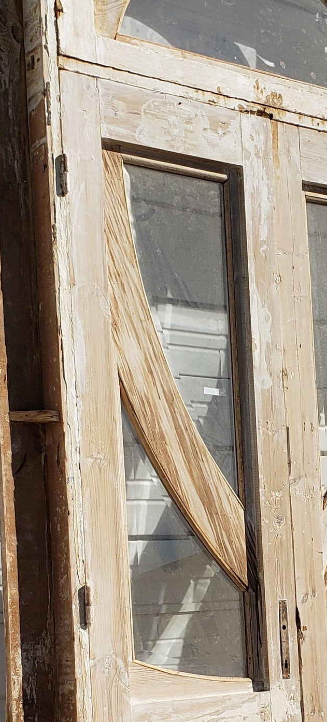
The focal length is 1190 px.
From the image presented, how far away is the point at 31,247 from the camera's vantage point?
2580mm

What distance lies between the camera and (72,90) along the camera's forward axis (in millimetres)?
2582

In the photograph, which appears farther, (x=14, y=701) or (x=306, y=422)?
(x=306, y=422)

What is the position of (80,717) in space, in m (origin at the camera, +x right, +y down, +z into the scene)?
(-0.17, 0.71, 2.32)

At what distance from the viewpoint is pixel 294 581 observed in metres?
2.73

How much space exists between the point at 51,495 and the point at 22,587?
0.20 meters

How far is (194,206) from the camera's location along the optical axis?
279 cm

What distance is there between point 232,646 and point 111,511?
47 centimetres

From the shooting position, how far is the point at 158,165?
2731mm

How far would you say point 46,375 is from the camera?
249cm

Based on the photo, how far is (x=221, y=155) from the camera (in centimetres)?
280

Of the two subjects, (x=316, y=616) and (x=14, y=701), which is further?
(x=316, y=616)

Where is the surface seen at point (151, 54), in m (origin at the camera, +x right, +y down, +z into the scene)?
(-0.03, -0.69, 2.74)

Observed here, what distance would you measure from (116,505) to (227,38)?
123 centimetres

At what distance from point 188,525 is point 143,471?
0.17m

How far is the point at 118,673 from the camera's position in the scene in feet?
7.87

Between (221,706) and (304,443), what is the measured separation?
2.17 feet

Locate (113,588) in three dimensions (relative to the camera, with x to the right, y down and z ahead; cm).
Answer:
(-10, 47, 243)

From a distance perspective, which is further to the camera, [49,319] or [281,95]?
[281,95]

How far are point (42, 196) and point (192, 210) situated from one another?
40cm

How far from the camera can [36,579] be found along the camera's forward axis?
7.98ft
